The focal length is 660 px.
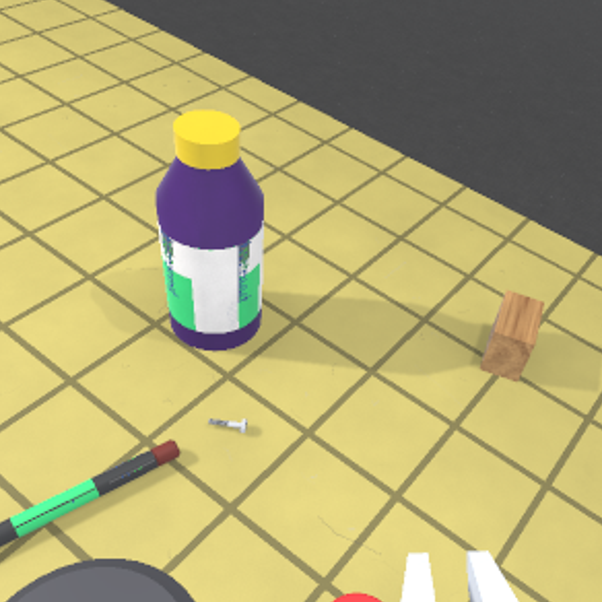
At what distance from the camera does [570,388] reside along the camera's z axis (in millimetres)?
380

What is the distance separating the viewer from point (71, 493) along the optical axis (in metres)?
0.307

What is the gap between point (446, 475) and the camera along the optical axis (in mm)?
333

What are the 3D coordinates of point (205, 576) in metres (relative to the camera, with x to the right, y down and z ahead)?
(-0.042, 0.122, 0.291)

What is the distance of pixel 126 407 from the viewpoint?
35.5cm

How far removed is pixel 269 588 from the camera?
287 millimetres

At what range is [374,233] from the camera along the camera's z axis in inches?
18.65

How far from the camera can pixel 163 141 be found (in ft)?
1.765

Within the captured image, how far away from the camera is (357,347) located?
0.394 meters
